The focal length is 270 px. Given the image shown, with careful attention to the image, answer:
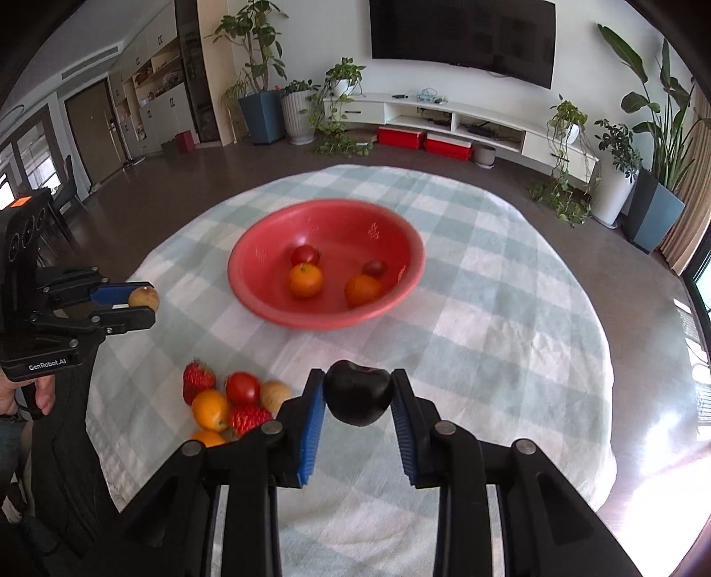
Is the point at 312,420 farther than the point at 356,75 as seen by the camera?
No

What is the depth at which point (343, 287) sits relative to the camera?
297 millimetres

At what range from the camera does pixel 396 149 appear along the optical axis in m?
1.830

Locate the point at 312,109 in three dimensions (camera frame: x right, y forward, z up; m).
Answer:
(-0.358, 1.772, 1.628)

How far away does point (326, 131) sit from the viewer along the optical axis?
1.833 m

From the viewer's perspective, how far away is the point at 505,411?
7.89 inches

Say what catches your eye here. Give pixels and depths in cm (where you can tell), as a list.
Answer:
- red bowl (249, 293): 22.0 cm
- brown fruit (275, 397)
- dark plum (358, 393): 10.7 cm

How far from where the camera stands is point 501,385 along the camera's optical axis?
21.7cm

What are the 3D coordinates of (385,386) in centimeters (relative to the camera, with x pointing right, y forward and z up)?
(1.2, 10.8, -3.2)

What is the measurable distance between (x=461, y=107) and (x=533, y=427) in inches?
80.89

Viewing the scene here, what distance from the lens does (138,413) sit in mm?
202

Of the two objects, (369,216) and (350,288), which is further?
(369,216)

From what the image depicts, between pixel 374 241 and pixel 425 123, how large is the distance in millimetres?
1904

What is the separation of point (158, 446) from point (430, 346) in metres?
0.284

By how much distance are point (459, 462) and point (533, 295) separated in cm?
29.6

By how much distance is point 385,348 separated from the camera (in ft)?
0.818

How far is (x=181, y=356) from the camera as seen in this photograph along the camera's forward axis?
0.249 meters

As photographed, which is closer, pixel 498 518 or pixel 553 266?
pixel 498 518
